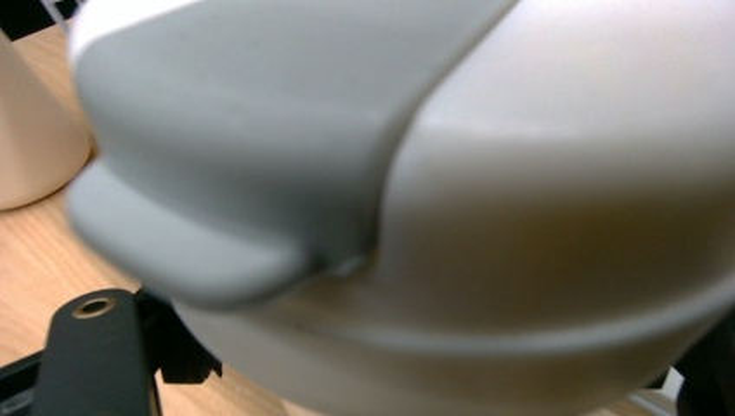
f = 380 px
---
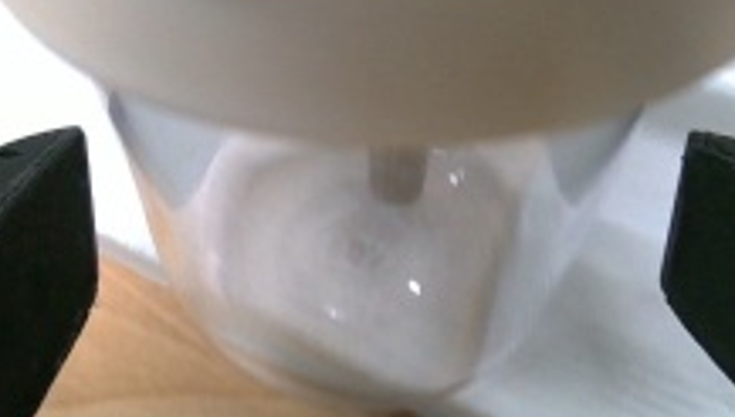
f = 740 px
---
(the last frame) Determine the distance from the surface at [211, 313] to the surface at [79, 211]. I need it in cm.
6.3
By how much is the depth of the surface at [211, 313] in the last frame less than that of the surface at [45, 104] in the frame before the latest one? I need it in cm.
9.1
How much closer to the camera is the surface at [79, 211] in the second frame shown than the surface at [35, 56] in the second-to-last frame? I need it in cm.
29.9
